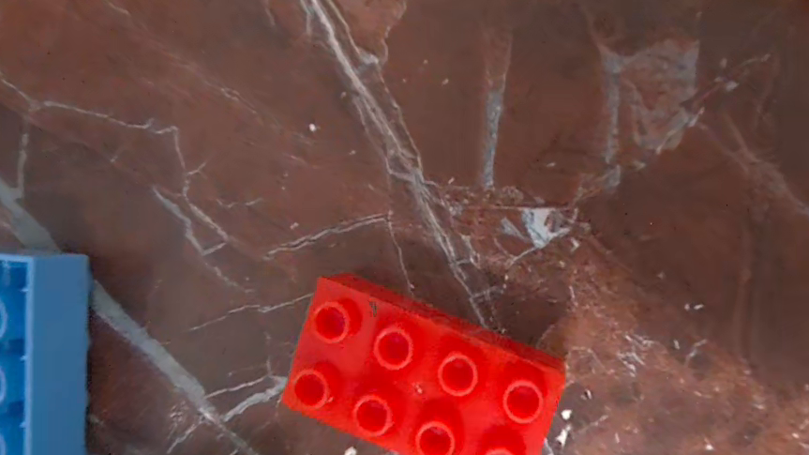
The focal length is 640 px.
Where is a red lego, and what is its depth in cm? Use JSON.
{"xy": [427, 386], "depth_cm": 15.3}
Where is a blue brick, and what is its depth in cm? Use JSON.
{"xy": [2, 304], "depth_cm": 16.1}
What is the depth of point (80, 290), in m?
0.174
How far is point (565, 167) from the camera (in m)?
0.164
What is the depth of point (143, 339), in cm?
18.1
